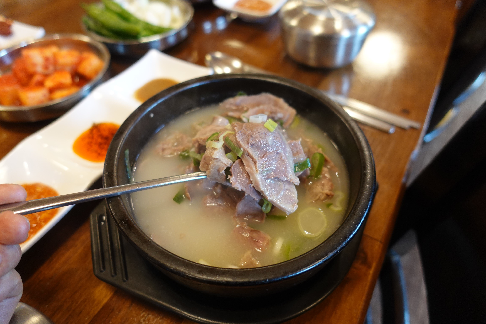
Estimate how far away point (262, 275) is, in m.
0.185
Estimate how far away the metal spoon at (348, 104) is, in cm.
34.3
